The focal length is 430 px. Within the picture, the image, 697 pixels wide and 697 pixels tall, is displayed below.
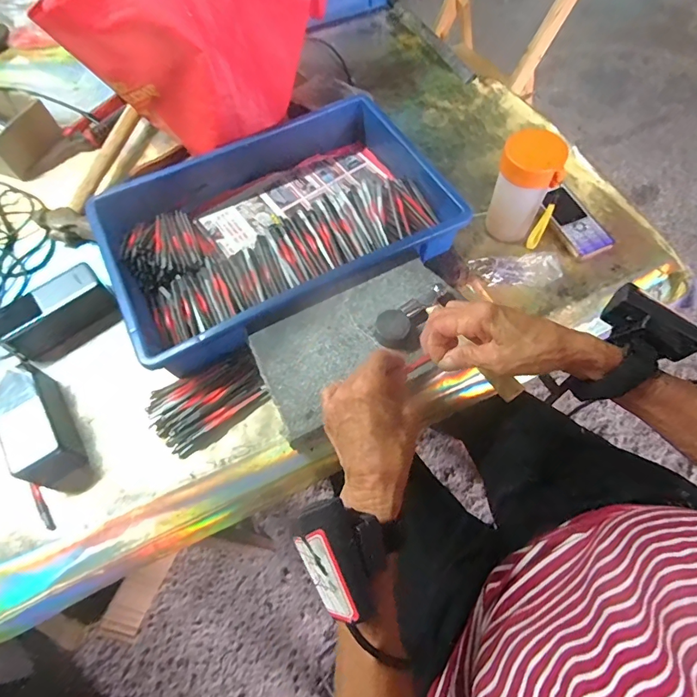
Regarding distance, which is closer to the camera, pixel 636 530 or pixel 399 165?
pixel 636 530

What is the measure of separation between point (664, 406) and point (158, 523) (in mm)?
486

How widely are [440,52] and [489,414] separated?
666 mm

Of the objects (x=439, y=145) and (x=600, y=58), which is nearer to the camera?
(x=439, y=145)

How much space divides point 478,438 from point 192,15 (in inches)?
24.61

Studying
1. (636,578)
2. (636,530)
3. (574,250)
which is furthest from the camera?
(574,250)

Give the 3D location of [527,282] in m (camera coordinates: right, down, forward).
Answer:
(0.234, -0.087, 0.568)

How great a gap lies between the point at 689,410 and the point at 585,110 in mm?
1577

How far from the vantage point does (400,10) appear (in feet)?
2.80

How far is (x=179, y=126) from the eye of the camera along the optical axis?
2.127 ft

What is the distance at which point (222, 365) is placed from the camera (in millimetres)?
524

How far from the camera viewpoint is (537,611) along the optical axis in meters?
0.31

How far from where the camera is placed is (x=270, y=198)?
65.6 centimetres

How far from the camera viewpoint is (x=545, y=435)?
0.54 metres

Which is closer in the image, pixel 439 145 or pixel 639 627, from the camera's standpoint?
pixel 639 627

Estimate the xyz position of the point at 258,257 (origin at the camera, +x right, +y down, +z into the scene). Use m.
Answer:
(-0.114, -0.116, 0.551)

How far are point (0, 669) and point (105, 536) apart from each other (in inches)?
25.16

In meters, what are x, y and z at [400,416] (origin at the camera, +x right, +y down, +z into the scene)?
(0.038, 0.049, 0.313)

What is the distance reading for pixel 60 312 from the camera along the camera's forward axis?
0.53m

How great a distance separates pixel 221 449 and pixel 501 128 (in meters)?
0.65

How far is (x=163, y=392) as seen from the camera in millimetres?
510

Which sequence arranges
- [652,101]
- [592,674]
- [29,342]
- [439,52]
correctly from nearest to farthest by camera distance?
[592,674] < [29,342] < [439,52] < [652,101]

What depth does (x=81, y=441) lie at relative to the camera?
0.50 meters
